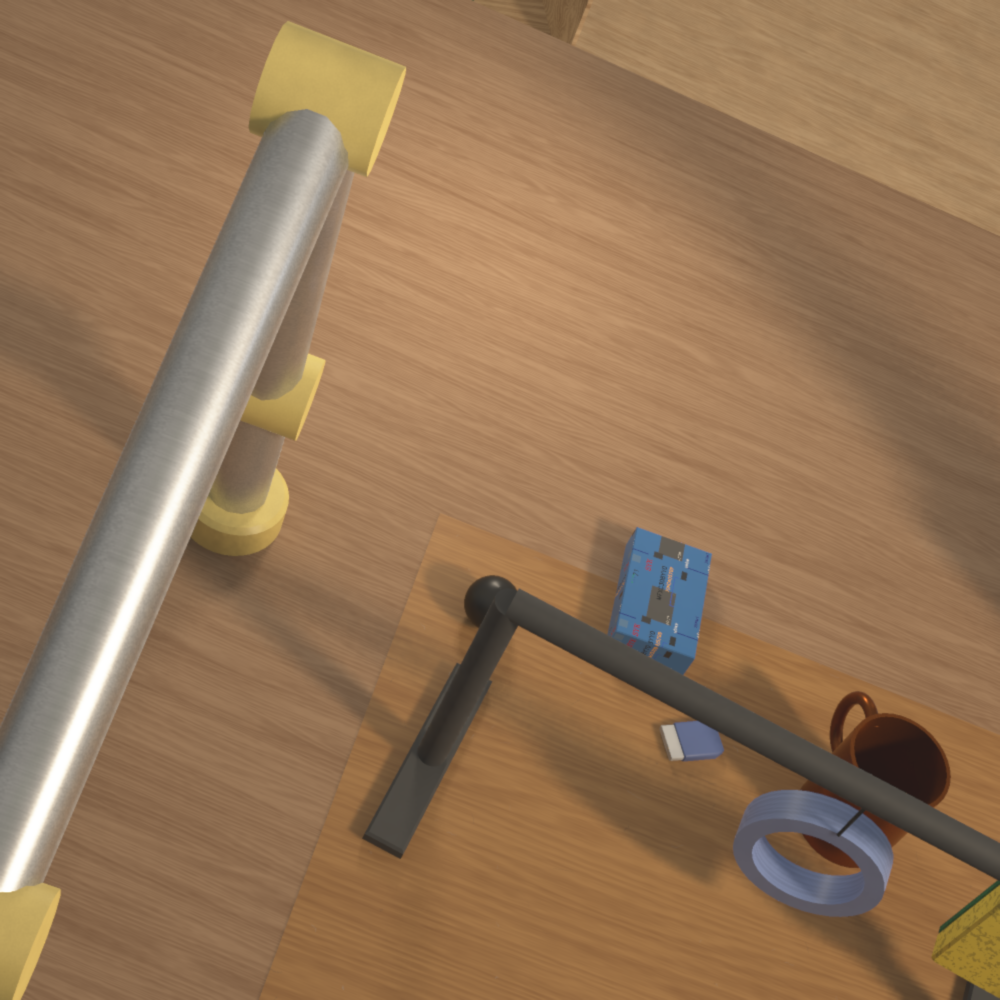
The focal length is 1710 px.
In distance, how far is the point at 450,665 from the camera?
1.28 m

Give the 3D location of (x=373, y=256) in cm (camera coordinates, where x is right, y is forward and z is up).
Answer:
(-11.1, 150.8, 21.4)

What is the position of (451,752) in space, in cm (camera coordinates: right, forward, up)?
(-3.5, 122.0, -18.0)

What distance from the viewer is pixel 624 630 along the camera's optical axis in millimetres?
1308

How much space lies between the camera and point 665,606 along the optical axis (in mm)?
1333

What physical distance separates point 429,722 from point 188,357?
1.540ft

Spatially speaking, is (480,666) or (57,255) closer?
(480,666)

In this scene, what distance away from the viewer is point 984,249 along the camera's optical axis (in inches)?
69.37

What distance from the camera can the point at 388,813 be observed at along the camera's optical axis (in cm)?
117.8

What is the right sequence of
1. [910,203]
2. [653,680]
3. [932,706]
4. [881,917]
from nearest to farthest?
[653,680] → [881,917] → [932,706] → [910,203]

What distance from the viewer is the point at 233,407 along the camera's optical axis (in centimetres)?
83.9

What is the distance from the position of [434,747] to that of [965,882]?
0.43 m

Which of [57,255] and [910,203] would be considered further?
[910,203]

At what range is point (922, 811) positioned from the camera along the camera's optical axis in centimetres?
104.5

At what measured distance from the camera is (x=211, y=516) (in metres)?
1.25

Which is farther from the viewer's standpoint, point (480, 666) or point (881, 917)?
point (881, 917)

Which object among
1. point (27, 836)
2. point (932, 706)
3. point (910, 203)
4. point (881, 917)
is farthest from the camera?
point (910, 203)

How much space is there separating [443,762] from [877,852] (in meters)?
0.31

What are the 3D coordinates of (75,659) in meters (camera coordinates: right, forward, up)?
(-0.196, 0.790, -0.073)

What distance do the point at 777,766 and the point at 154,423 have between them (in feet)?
2.16

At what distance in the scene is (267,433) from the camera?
1190 millimetres

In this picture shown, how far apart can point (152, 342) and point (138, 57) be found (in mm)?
344

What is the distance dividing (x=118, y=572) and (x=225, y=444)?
0.09 m
